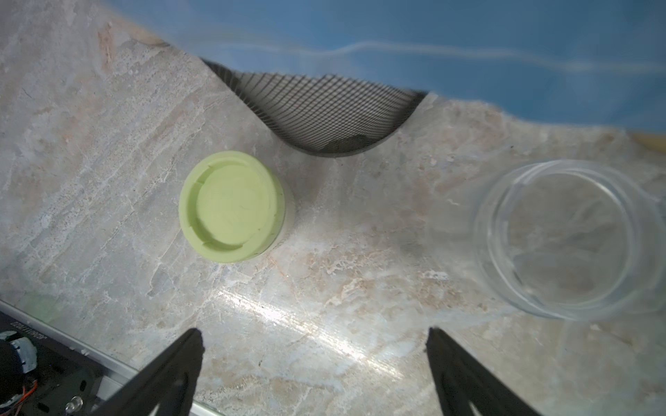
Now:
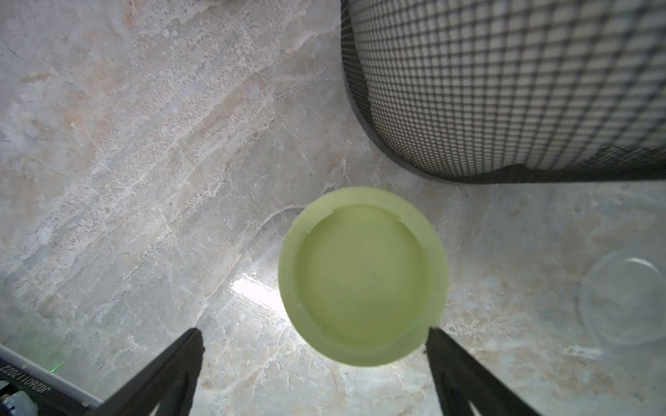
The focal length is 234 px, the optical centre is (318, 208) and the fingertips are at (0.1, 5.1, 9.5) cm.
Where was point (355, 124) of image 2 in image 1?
[259, 121]
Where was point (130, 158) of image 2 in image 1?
[106, 160]
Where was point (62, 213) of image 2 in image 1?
[59, 203]
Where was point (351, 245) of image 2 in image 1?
[226, 189]
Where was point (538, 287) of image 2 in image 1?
[398, 228]
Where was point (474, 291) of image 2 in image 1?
[352, 235]
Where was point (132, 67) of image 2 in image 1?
[108, 97]
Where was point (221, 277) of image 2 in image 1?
[170, 241]
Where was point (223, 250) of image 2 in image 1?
[171, 220]
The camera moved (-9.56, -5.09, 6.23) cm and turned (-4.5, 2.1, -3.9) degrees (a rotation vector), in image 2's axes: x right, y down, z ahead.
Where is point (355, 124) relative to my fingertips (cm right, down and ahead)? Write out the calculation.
Same point in image 1: (259, 121)
Lens distortion: small
Corrected for the turn = (259, 121) rotated by (4.5, -2.1, 3.9) degrees = (255, 94)
Disparity in x = 255 − 355 = -100 px
Pixels from centre = 255 − 318 = -63 px
Depth = (focal length × move right − pixels from centre × move ahead) ÷ disparity = (234 × (-9.56) − (-63) × 6.23) ÷ (-100) = (-2237.04 − (-392.49)) ÷ (-100) = -1844.55 ÷ (-100) = 18.4 cm
Right of the camera ≈ 2.9 cm
Down from the camera ≈ -6.2 cm
From the fingertips = (right, down, depth) − fingertips = (2.9, -6.2, 18.4) − (0.1, 5.1, 9.5) = (2.8, -11.3, 8.9) cm
If I closed now, would that point be between the fingertips? no
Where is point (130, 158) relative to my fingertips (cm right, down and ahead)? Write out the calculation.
Same point in image 1: (106, 160)
Lens distortion: small
Corrected for the turn = (106, 160) rotated by (4.5, -2.1, 3.9) degrees = (89, 123)
Disparity in x = 89 − 130 = -41 px
Pixels from centre = 89 − 318 = -229 px
Depth = (focal length × move right − pixels from centre × move ahead) ÷ disparity = (234 × (-9.56) − (-229) × 6.23) ÷ (-41) = (-2237.04 − (-1426.67)) ÷ (-41) = -810.37 ÷ (-41) = 19.8 cm
Right of the camera ≈ -15.9 cm
Down from the camera ≈ -3.9 cm
From the fingertips = (right, down, depth) − fingertips = (-15.9, -3.9, 19.8) − (0.1, 5.1, 9.5) = (-16.0, -9.0, 10.3) cm
If I closed now, would that point be between the fingertips? no
